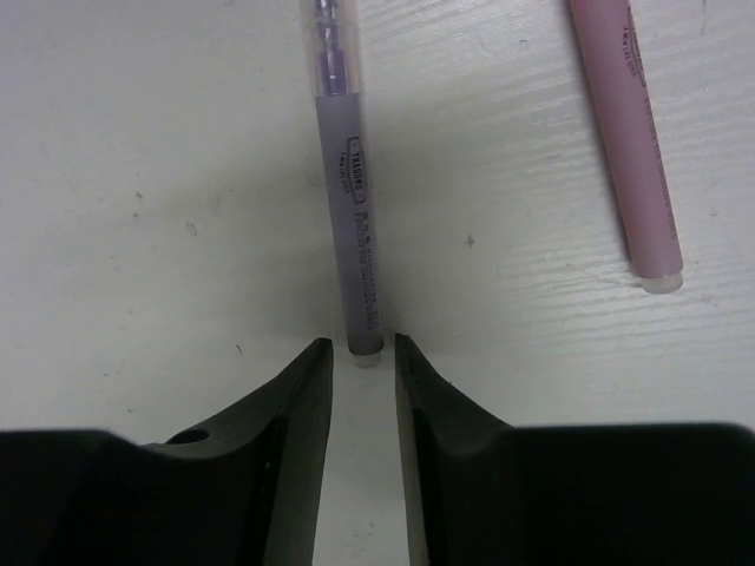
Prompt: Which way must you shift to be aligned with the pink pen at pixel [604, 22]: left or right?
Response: right

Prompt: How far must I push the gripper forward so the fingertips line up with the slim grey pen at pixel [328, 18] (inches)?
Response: 1.8

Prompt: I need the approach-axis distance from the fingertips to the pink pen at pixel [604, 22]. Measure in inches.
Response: 1.2

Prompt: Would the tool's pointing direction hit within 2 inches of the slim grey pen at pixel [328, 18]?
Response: No.

